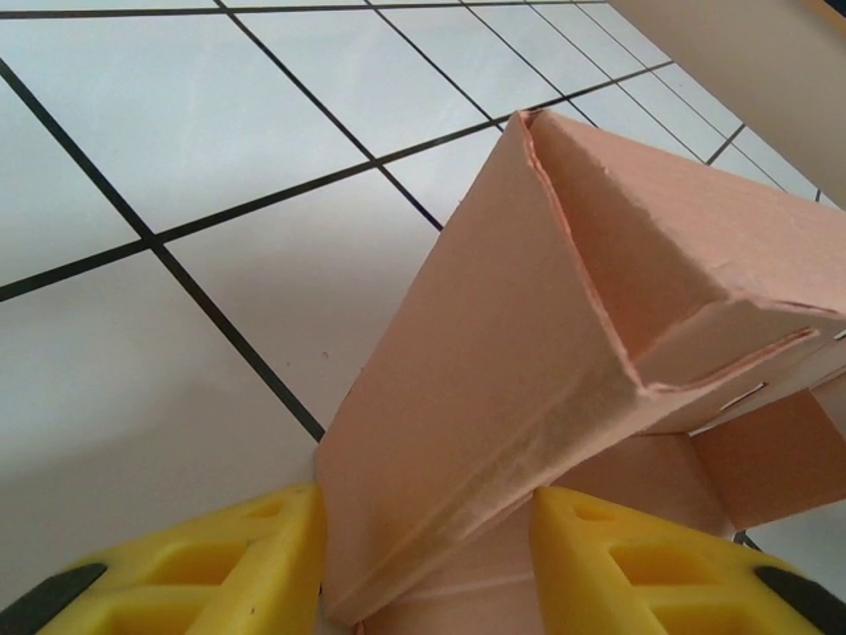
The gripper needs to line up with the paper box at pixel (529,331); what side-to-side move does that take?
1.2 cm to the right, more or less.

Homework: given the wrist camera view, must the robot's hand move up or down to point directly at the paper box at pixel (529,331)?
Nudge it up.

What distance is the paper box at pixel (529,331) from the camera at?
That's 6.4 cm.

